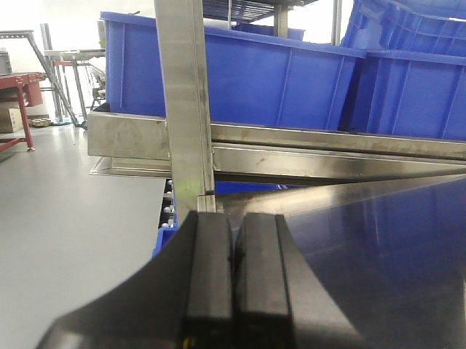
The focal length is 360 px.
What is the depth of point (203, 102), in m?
0.484
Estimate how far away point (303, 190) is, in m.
0.531
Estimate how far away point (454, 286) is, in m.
0.306
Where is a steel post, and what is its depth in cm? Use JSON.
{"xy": [182, 101], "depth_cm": 48.2}
